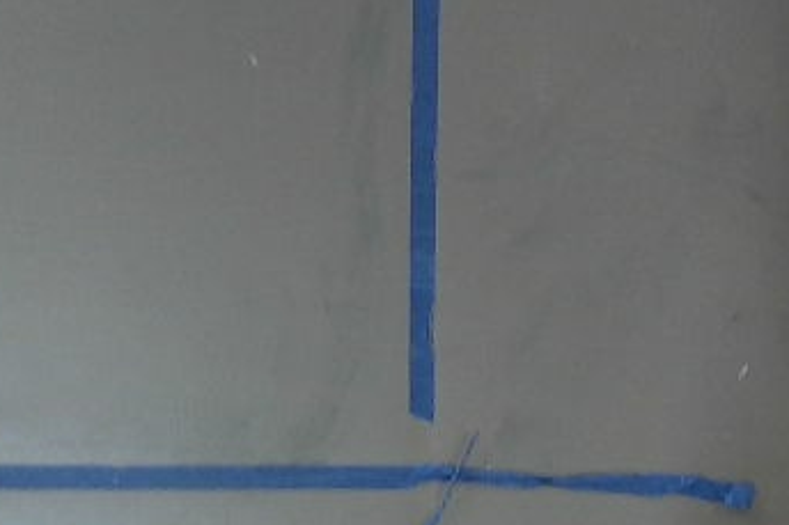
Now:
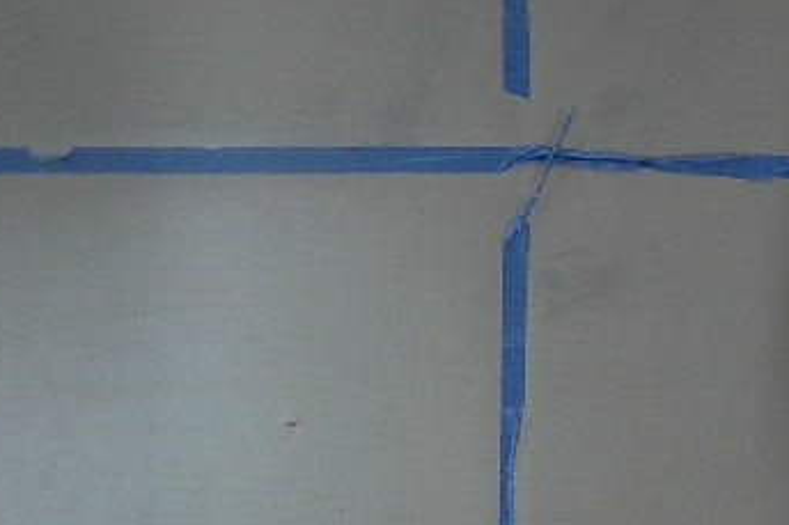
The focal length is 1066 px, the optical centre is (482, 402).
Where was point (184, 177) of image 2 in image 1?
[87, 493]
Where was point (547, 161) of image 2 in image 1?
[451, 480]
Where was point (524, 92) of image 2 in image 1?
[429, 416]
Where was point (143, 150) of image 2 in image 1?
[46, 467]
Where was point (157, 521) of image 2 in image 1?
out of view
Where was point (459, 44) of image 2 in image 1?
[367, 371]
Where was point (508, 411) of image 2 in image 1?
out of view
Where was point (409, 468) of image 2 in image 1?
out of view
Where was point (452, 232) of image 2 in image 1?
out of view
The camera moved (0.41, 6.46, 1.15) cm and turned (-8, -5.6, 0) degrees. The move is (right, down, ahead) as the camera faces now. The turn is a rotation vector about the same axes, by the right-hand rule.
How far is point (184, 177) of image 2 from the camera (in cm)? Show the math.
In image 1: (87, 493)
Lens distortion: small
Corrected for the turn = (87, 493) rotated by (8, 5.6, 0) degrees = (203, 343)
Parallax in y = 343 - 177 = 166 px
Pixels from centre = 343 - 402 = -59 px
Depth = (focal length * move down - pixels from centre * move ahead) / parallax = (1066 * 6.46 - (-59) * 1.15) / 166 = (6886.36 - (-67.85)) / 166 = 6954.21 / 166 = 41.9 cm
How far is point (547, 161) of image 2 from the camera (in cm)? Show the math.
In image 1: (451, 480)
Lens distortion: small
Corrected for the turn = (451, 480) rotated by (8, 5.6, 0) degrees = (555, 331)
Parallax in y = 331 - 161 = 170 px
Pixels from centre = 331 - 402 = -71 px
Depth = (focal length * move down - pixels from centre * move ahead) / parallax = (1066 * 6.46 - (-71) * 1.15) / 170 = (6886.36 - (-81.65)) / 170 = 6968.01 / 170 = 41.0 cm
